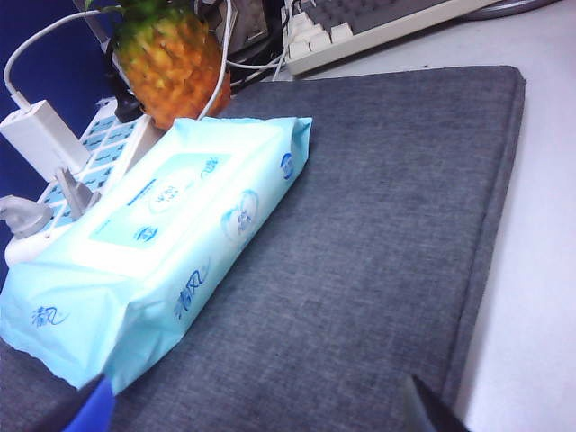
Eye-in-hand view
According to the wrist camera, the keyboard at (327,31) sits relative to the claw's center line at 40 millimeters up.
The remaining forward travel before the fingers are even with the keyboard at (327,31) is 430 millimeters.
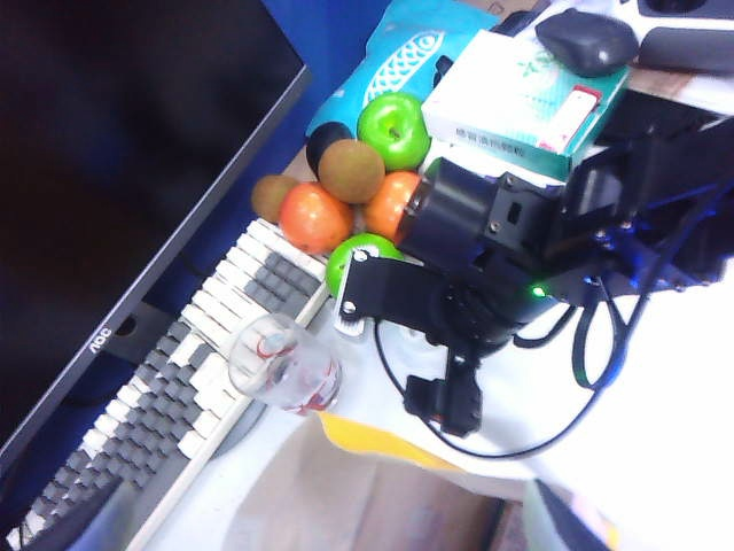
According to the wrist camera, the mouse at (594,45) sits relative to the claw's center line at 38 millimeters up.
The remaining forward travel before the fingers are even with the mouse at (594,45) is 402 millimeters.
